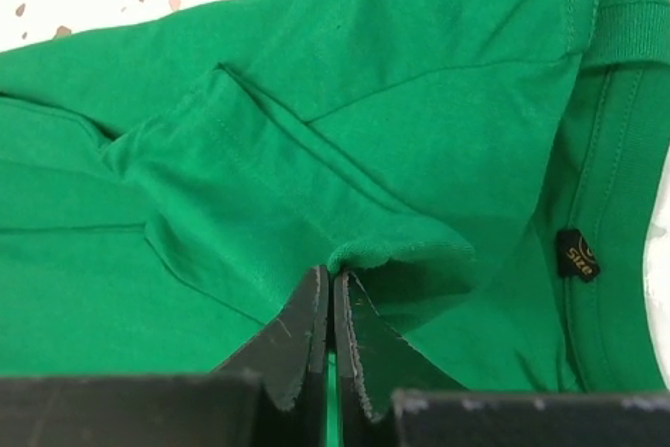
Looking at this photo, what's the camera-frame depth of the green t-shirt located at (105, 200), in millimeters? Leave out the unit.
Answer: 288
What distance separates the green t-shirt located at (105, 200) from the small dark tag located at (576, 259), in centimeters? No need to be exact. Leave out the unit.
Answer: 22
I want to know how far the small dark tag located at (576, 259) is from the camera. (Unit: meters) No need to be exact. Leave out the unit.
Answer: 0.20
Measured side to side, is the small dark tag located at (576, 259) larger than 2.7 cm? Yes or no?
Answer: No.
